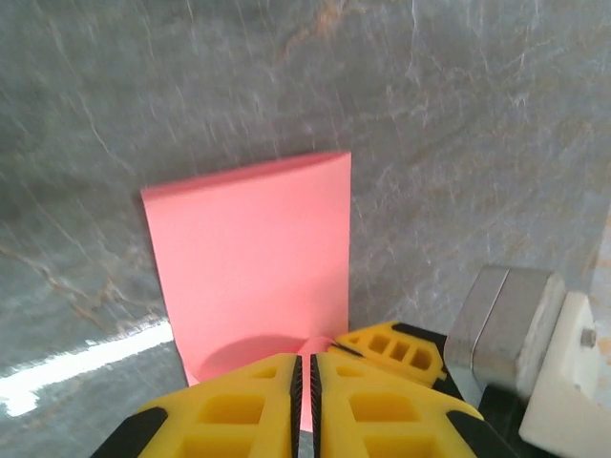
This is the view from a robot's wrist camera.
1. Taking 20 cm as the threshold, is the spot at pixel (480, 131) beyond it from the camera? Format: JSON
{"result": true}
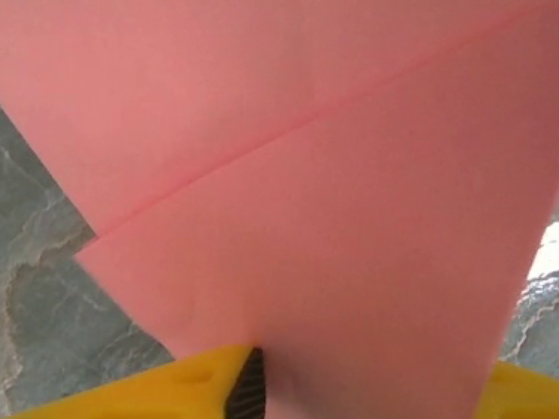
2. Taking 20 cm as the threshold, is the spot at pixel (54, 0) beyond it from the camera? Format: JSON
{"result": false}
